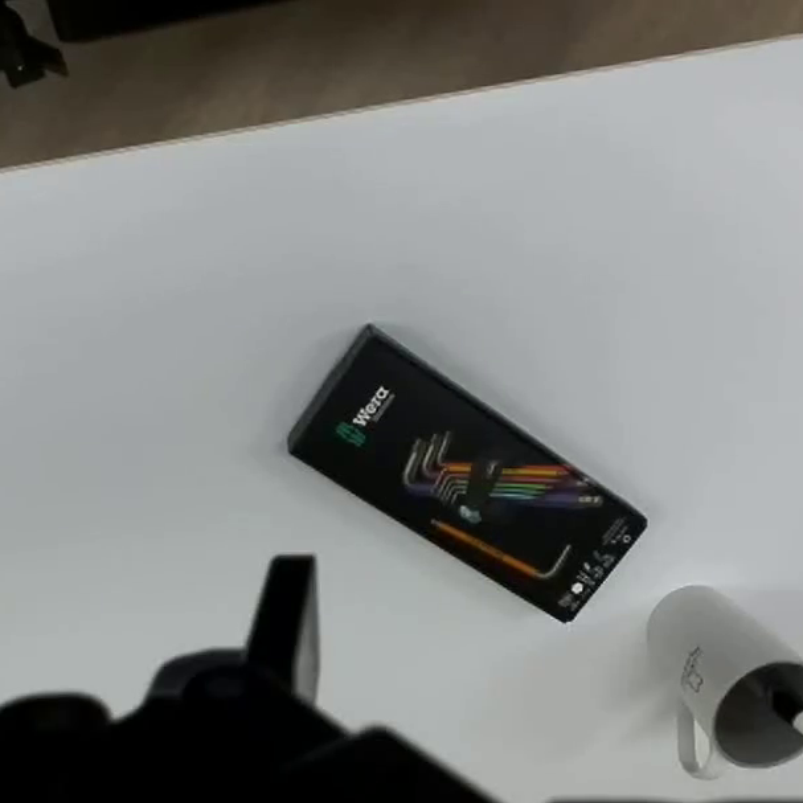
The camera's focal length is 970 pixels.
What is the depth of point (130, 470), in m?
0.649
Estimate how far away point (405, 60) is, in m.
1.274
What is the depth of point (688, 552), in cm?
74.1
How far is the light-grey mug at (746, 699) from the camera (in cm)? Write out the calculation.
Actual size ≈ 13.4 cm
Edges: (715, 590), (766, 768)
Size in pixels = sqrt((766 - 715)^2 + (768 - 590)^2) = 185 px
Depth = focal length * actual size / size in pixels = 970 * 13.4 / 185 = 70.3 cm
